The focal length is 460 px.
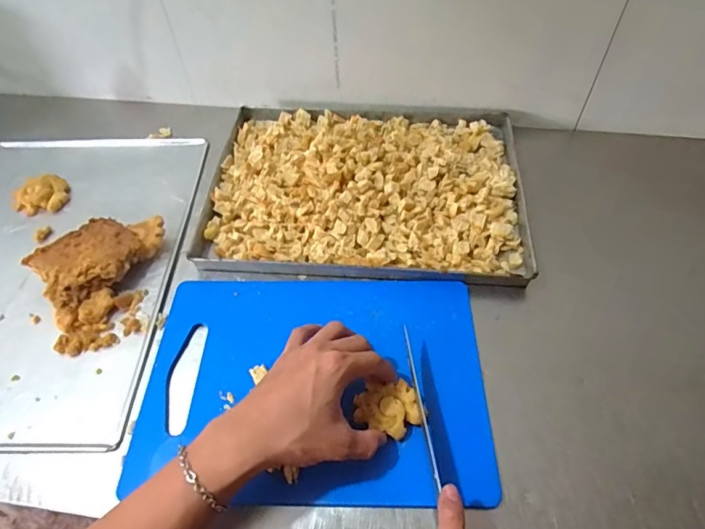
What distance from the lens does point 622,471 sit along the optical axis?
1.357ft

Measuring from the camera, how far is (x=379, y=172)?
23.85 inches

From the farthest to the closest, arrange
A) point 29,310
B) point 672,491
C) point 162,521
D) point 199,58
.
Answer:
point 199,58 > point 29,310 > point 672,491 > point 162,521

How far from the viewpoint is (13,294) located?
0.54 metres

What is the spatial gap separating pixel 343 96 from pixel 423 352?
43.1 cm

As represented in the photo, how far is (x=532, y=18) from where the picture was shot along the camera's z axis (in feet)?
2.05

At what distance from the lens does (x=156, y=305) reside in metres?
0.53

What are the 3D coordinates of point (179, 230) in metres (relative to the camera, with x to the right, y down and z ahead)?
(-0.225, -0.044, 0.595)

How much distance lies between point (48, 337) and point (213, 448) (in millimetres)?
281

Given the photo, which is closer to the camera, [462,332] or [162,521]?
[162,521]

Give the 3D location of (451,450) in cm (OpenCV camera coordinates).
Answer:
(9.1, 17.0, 41.9)

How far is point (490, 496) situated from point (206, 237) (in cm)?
42.5

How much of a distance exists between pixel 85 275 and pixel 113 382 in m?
0.12

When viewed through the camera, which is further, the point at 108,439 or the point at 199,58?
the point at 199,58

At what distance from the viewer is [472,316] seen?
512 mm

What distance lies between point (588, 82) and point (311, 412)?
1.953 feet

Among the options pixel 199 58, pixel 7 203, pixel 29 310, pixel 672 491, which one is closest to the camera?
pixel 672 491

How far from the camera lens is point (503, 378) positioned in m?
0.47

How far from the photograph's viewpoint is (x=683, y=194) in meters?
0.63

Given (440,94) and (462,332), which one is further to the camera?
(440,94)

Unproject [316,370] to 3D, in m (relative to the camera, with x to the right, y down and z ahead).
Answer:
(-0.029, 0.086, 0.374)

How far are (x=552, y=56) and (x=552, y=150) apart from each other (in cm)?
13.6

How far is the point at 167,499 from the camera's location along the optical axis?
326 mm
